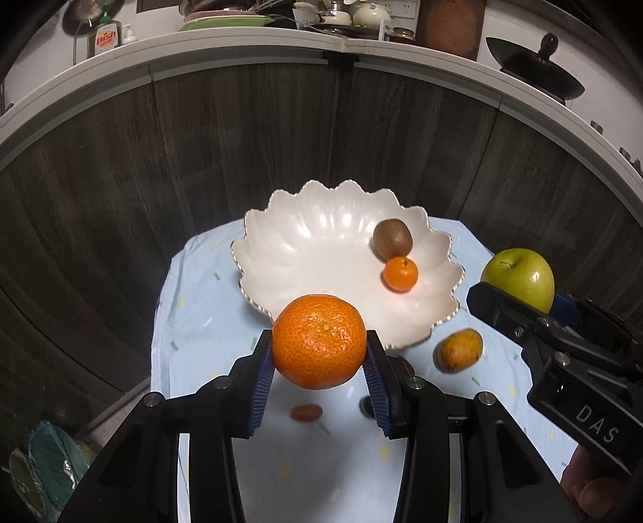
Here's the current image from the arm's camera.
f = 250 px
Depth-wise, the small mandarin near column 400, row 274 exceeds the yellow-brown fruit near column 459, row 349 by 0.064 m.
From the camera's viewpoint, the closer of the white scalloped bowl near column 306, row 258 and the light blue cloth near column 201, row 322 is the light blue cloth.
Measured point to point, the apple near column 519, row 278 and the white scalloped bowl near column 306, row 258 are 0.286 m apart.
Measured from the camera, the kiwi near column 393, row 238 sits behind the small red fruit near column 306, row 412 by 0.118 m.
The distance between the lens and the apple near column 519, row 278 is 0.092 m.
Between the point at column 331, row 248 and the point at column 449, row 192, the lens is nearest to the point at column 331, row 248.
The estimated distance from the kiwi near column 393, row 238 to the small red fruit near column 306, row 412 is 0.244 m.
